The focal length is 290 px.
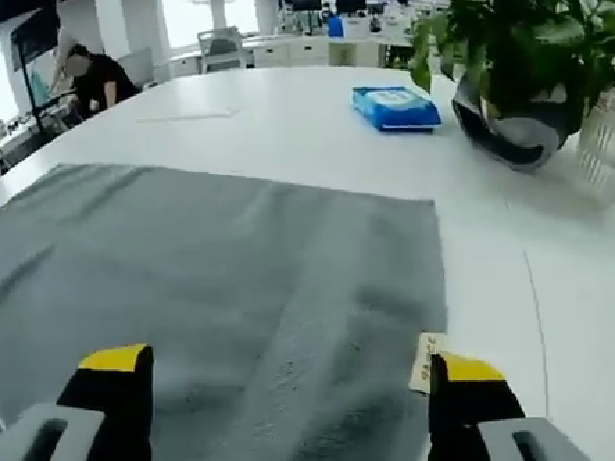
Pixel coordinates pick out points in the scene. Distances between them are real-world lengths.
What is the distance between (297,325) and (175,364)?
8.0cm

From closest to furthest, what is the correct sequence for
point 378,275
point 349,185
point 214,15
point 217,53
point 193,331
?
point 193,331 → point 378,275 → point 349,185 → point 217,53 → point 214,15

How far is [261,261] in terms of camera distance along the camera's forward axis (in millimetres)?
220

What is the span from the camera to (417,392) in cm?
13.4

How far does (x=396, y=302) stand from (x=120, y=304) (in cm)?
20.1

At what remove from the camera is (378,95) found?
18.39 inches

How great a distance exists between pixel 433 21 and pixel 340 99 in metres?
0.27

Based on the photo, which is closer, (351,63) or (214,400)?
(214,400)

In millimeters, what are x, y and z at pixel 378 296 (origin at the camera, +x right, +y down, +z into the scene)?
(47, 44, 189)

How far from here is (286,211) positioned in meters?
0.27

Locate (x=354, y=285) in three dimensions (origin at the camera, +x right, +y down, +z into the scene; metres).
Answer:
(0.033, 0.038, 0.198)

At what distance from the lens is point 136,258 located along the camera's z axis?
22.6 centimetres

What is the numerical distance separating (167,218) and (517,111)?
0.42m

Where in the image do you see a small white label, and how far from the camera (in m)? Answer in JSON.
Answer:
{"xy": [425, 361], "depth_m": 0.148}

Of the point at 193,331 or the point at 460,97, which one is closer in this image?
the point at 193,331

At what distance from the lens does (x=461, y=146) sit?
367mm

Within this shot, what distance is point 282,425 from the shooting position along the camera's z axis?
126mm

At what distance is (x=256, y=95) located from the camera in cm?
65.4
